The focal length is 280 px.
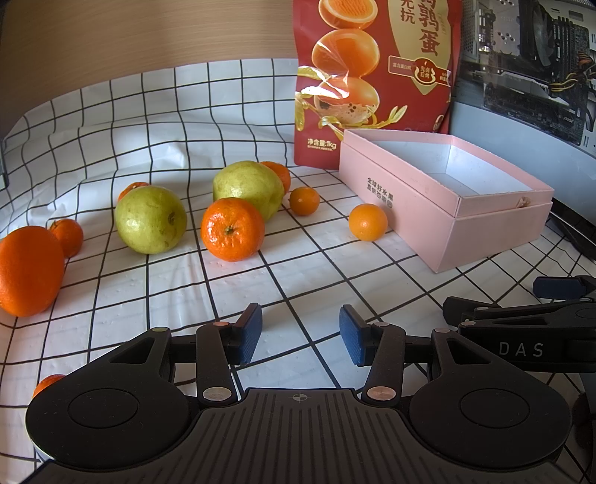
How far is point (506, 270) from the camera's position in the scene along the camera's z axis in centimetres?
20.6

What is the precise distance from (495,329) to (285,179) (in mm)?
237

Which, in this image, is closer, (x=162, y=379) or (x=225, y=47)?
(x=162, y=379)

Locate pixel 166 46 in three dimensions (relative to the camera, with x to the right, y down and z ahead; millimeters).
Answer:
(-180, -273, 277)

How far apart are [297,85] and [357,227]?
232 millimetres

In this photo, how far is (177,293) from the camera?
185 mm

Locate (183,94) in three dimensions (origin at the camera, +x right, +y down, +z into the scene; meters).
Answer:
(-0.159, -0.210, 0.324)

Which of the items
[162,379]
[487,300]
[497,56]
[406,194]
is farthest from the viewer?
[497,56]

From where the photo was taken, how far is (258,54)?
0.34 m

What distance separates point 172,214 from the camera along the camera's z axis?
204 millimetres

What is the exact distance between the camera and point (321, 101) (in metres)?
0.34

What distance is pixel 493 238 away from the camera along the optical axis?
210 mm

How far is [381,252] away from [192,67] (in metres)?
0.34

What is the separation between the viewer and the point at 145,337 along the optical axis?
0.08 m

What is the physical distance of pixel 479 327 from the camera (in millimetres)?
107

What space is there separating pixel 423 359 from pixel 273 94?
1.313ft

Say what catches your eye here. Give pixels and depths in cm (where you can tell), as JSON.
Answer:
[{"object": "ribbed tangerine", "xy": [233, 229], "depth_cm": 19.3}, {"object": "black grid", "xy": [178, 282], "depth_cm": 19.6}, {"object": "small round orange", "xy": [368, 222], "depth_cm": 22.6}, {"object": "wood-toned wall", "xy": [130, 33], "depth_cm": 24.3}, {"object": "big orange", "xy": [27, 269]}]

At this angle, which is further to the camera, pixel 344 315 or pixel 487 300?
pixel 487 300
